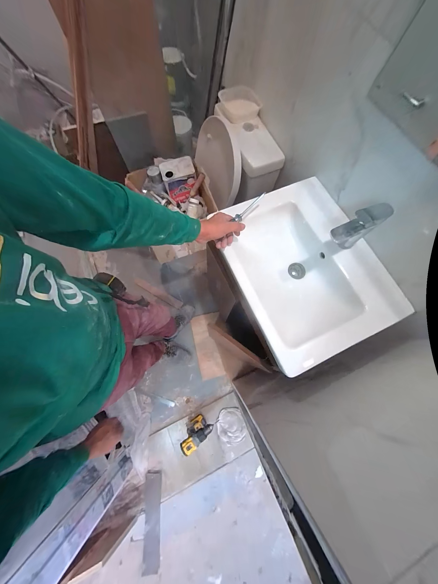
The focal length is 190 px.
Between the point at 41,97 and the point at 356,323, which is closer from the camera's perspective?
the point at 356,323

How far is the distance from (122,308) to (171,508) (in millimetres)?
1211

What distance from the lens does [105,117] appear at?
888 mm

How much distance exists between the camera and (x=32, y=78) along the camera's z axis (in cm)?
117.3

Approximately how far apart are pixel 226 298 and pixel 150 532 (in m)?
1.287

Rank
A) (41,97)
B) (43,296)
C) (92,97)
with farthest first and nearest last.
(41,97)
(92,97)
(43,296)

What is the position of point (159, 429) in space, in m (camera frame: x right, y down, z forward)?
(-0.346, 0.802, 1.130)

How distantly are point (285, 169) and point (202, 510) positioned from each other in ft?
5.567

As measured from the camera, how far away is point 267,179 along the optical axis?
84.2 cm

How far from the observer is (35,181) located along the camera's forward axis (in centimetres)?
21.8

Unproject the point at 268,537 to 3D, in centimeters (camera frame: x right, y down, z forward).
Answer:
(25.6, 127.8, 100.9)

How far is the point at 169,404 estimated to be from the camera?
3.939 ft

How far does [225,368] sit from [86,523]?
831 mm

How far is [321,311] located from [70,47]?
1.263 metres

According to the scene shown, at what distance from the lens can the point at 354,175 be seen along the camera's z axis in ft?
1.949

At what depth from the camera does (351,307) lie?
1.896ft

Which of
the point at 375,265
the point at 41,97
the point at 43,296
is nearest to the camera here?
the point at 43,296

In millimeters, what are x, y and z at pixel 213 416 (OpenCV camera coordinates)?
(-35, 740, 1155)

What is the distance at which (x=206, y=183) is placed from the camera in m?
0.917

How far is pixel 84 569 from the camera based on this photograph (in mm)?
737

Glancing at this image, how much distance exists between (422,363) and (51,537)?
120.1cm

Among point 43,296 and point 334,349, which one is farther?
point 334,349
